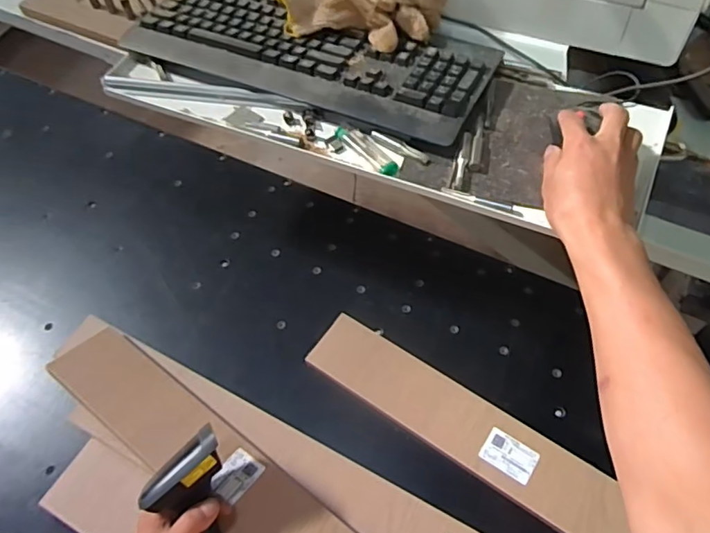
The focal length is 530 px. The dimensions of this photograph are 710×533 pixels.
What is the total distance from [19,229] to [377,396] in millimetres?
649

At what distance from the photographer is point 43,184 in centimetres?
92.1

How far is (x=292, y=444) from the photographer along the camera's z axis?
62.3cm

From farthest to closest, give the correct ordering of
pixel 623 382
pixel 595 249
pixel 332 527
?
pixel 332 527
pixel 595 249
pixel 623 382

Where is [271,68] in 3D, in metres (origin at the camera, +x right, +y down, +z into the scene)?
(-0.097, -0.231, 0.643)

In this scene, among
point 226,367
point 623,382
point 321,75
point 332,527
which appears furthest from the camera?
point 226,367

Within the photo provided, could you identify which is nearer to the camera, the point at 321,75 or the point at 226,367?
the point at 321,75

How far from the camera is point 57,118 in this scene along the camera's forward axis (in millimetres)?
979

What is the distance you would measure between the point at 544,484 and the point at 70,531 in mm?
531

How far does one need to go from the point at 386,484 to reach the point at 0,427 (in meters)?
0.496

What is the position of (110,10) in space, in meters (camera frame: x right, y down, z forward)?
(-0.365, -0.383, 0.845)

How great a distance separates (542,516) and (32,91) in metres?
1.077

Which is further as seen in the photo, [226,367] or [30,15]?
[30,15]

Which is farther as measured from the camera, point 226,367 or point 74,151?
point 74,151

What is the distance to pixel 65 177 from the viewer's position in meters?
0.922

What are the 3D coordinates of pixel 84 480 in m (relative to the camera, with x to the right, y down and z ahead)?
(-0.312, 0.250, 0.626)

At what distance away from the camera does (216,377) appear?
26.97 inches

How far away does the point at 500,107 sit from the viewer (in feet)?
1.982

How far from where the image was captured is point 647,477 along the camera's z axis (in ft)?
1.093

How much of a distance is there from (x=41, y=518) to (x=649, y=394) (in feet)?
2.138

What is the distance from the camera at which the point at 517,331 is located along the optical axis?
27.44 inches

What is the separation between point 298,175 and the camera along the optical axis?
2.198 meters

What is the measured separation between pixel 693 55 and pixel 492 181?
448 millimetres
